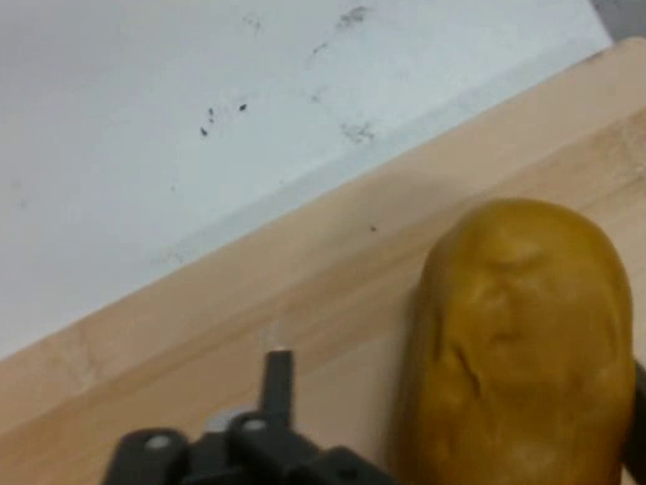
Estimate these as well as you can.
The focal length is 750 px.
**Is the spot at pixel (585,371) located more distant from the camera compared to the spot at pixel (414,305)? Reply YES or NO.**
NO.

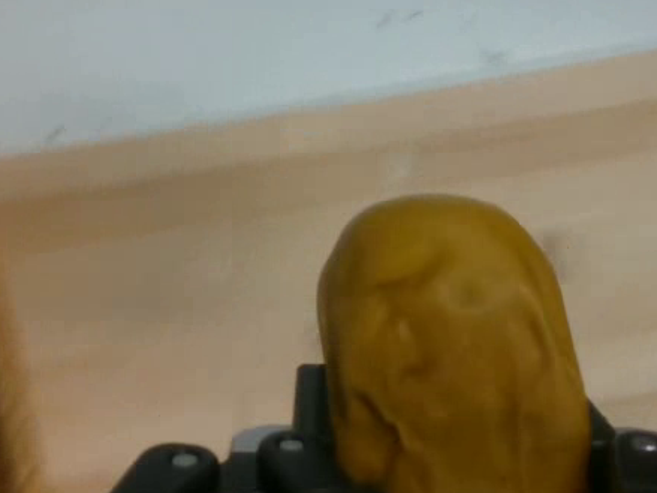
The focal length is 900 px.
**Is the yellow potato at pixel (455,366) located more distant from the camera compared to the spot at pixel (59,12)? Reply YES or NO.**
NO.

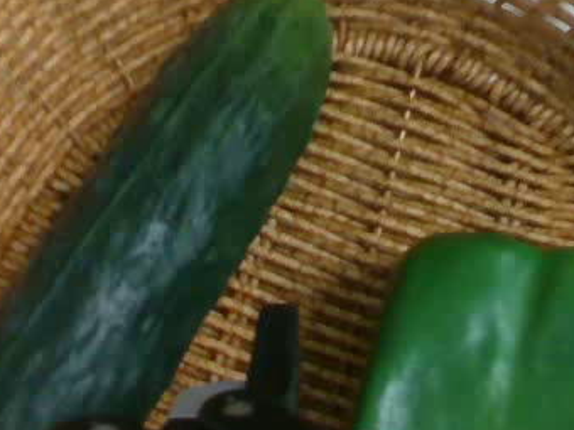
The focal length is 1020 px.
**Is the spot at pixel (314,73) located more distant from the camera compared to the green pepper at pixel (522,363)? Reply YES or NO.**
YES.

